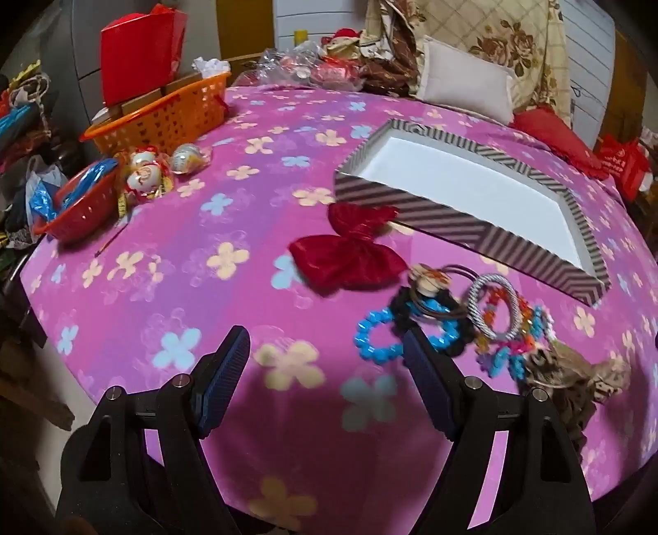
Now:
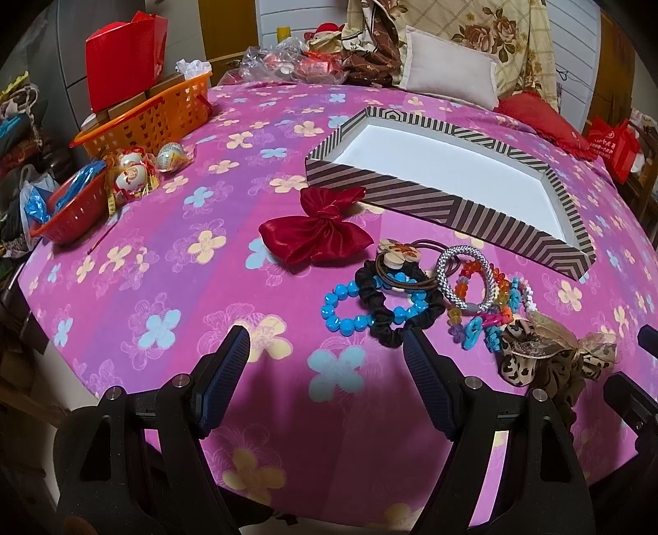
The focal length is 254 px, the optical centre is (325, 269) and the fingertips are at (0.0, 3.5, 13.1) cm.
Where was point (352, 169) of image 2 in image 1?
[384, 187]
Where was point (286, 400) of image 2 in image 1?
[318, 428]
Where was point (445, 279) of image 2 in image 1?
[475, 308]
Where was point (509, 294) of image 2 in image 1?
[531, 323]
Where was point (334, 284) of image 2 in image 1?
[368, 311]
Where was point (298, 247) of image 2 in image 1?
[331, 271]
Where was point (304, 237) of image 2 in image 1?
[337, 260]
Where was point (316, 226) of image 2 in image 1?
[349, 248]
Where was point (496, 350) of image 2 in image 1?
[520, 378]
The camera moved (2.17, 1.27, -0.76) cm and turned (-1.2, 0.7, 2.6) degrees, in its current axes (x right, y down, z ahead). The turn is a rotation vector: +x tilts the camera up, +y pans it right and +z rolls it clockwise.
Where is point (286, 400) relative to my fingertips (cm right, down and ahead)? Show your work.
Match in image 1: (318, 428)
Lens distortion: too large to triangulate
Depth by eye ≈ 13.6 cm
Right of the camera ≈ -2.3 cm
Down from the camera ≈ 7.8 cm
Offset = (right, down, depth) - fingertips = (-2.3, 7.8, 13.6) - (0.0, 3.5, 13.1) = (-2.3, 4.3, 0.5) cm
Between the fingers? no
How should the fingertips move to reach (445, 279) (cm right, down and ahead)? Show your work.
Match in image 1: (475, 308)
Lens distortion: too large to triangulate
Depth by eye ≈ 16.3 cm
Right of the camera ≈ 8.3 cm
Down from the camera ≈ 0.7 cm
Offset = (right, down, depth) - fingertips = (8.3, 0.7, 16.3) - (0.0, 3.5, 13.1) = (8.3, -2.8, 3.2) cm
Between the fingers? no
